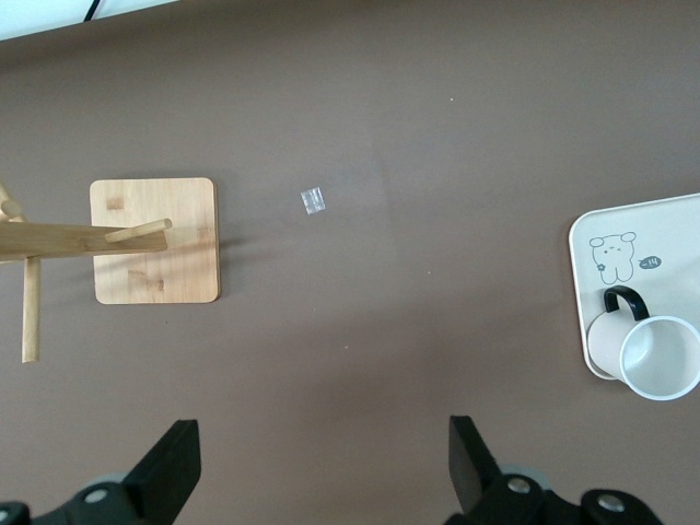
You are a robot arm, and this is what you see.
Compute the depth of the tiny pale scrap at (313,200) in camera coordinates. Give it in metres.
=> I'd say 0.538 metres.
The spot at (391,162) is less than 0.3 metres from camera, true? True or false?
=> false
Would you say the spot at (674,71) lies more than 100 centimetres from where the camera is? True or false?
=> false
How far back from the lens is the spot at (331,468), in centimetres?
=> The depth is 55.9 centimetres.
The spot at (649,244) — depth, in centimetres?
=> 53.4 centimetres from the camera.
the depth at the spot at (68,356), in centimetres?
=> Somewhere near 55.6 centimetres.
